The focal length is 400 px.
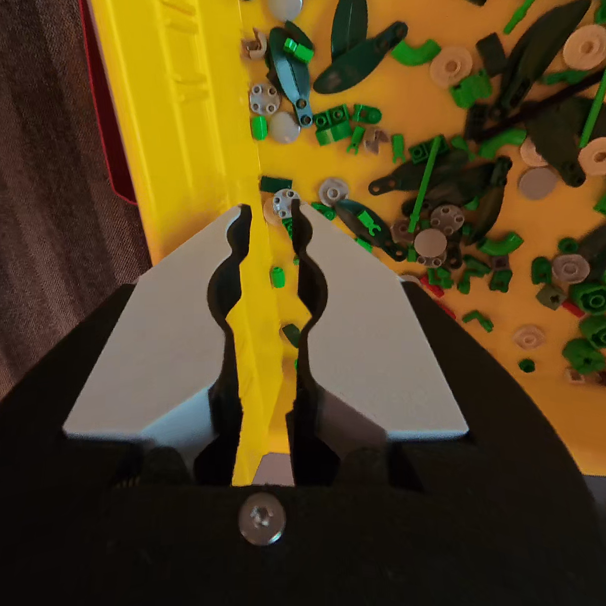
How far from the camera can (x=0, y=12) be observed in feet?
2.51

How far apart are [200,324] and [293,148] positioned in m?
0.14

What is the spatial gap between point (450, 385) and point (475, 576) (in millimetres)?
30

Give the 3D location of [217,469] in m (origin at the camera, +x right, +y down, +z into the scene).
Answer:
(-0.037, 0.067, 0.178)

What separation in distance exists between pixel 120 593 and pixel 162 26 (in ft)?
0.45

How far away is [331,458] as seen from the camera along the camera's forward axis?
22.0 centimetres

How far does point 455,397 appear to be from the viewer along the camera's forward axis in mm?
75

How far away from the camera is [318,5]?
0.532 feet

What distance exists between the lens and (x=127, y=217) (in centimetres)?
99.8

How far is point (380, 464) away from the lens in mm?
65

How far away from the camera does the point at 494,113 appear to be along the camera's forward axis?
17.8 centimetres

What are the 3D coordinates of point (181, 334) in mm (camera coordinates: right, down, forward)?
(-25, 6, 82)

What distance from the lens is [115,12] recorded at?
9.1 cm

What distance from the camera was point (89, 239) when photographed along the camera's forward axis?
3.427 ft

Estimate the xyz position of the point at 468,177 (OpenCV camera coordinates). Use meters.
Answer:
(0.079, -0.063, 0.190)
